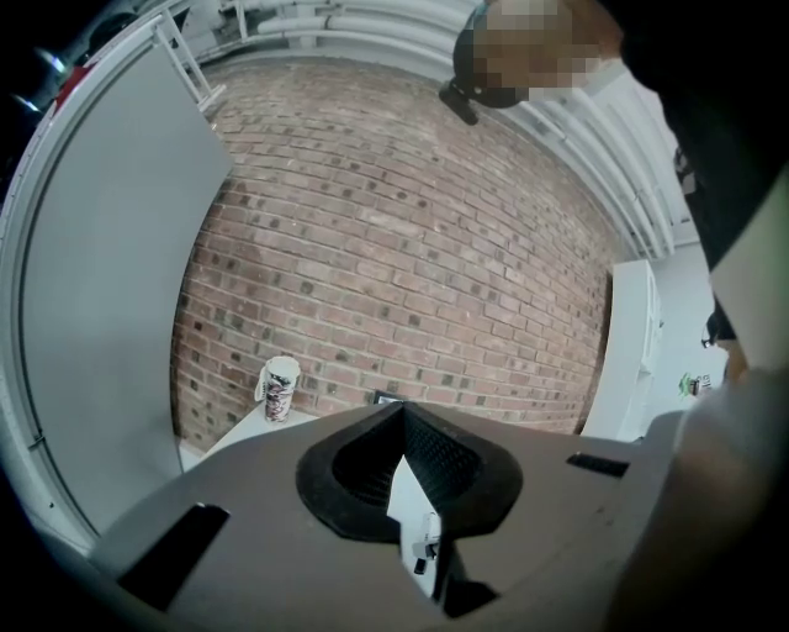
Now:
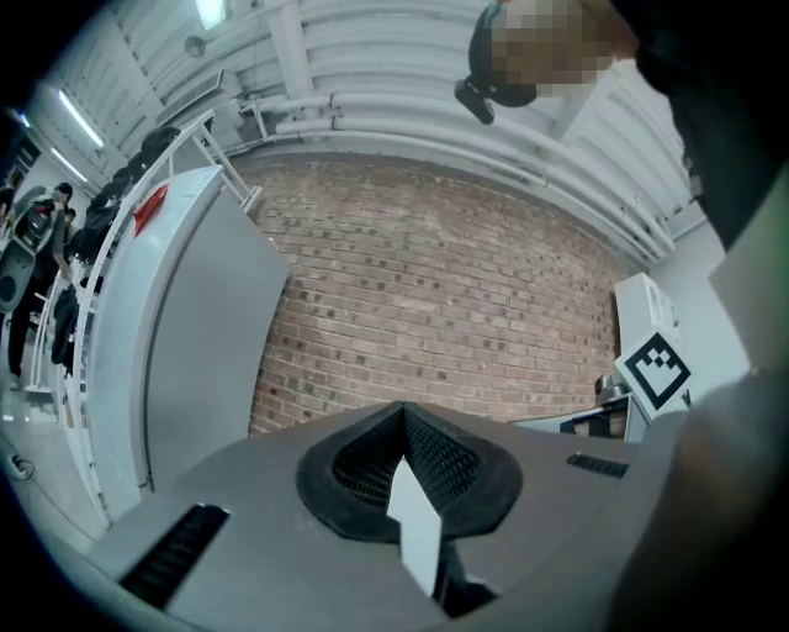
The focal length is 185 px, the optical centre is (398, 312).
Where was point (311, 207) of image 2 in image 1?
[278, 105]
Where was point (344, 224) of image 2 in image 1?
[314, 120]
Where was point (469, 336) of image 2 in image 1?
[455, 275]
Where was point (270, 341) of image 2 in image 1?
[198, 260]
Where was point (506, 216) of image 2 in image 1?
[515, 154]
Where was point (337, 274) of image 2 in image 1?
[291, 175]
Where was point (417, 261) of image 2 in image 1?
[401, 170]
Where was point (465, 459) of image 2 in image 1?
on the gripper
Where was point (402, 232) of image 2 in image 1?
[387, 136]
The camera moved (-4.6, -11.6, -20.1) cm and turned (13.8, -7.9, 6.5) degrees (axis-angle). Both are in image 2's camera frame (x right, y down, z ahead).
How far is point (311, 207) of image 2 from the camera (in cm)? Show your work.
Same point in image 1: (278, 105)
Lens distortion: too large to triangulate
Estimated depth: about 95.5 cm
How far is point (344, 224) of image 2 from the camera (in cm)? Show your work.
Same point in image 1: (314, 120)
Lens distortion: too large to triangulate
Estimated depth: about 93.1 cm
